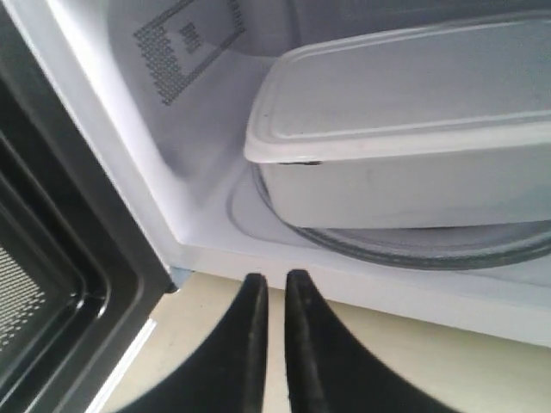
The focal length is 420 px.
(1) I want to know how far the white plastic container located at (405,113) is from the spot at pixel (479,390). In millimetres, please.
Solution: 153 millimetres
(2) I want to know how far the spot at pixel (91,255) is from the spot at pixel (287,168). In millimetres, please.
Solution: 127 millimetres
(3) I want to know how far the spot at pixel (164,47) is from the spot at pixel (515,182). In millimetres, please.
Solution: 236 millimetres
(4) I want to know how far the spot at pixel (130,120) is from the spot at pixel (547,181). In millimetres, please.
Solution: 218 millimetres
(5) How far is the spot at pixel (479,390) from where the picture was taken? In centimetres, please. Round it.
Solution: 23 centimetres
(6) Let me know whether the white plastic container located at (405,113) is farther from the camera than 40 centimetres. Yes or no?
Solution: no
